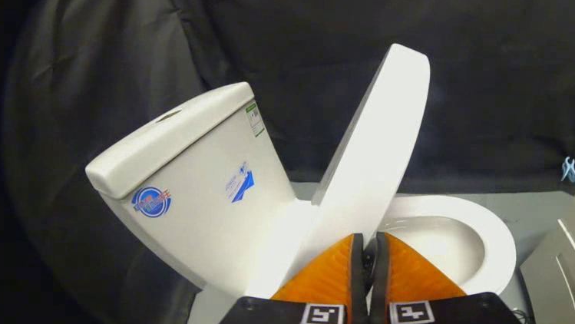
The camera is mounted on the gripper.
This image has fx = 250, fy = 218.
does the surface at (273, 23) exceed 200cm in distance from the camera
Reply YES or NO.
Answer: NO
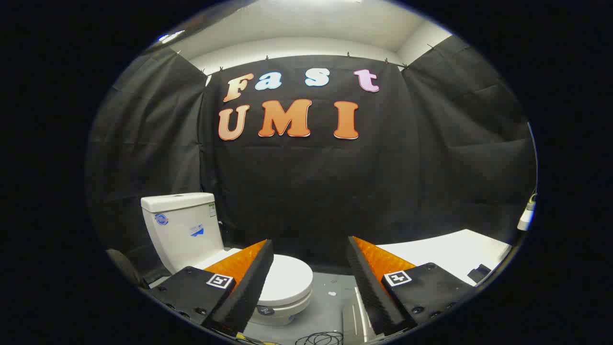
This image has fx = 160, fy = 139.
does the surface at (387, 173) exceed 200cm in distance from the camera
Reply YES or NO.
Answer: NO
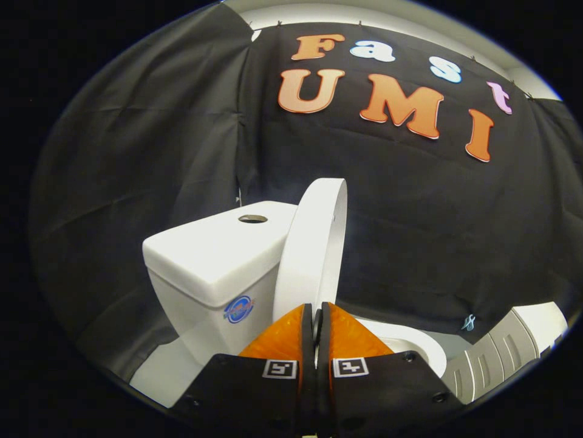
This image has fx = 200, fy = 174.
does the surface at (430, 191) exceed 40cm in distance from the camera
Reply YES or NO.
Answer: YES
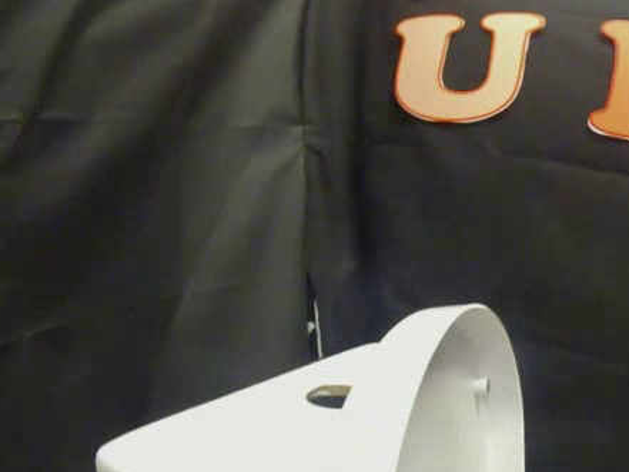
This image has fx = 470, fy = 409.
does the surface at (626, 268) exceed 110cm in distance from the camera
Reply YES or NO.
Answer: NO
